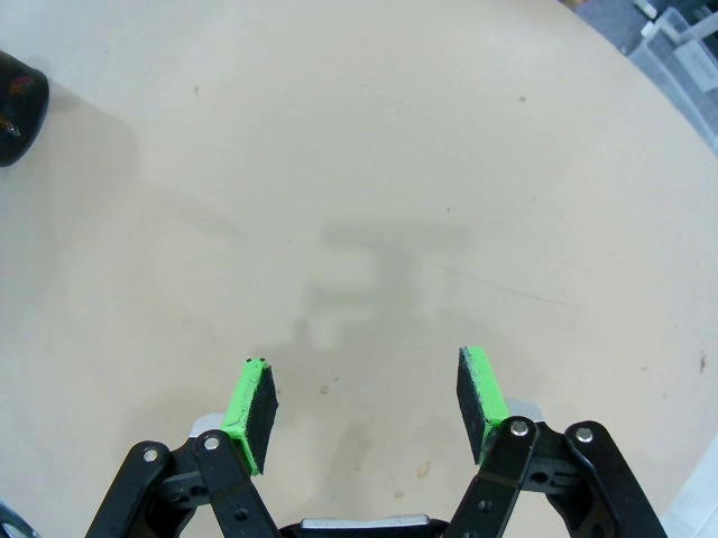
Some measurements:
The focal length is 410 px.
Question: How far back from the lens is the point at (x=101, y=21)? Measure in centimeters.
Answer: 21.0 centimeters

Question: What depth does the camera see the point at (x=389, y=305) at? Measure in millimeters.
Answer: 215 millimeters

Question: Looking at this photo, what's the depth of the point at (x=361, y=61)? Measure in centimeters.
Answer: 21.2 centimeters

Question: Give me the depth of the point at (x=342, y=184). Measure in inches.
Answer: 8.4 inches

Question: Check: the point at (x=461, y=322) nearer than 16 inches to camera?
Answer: yes

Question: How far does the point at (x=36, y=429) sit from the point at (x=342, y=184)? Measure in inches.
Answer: 11.2 inches

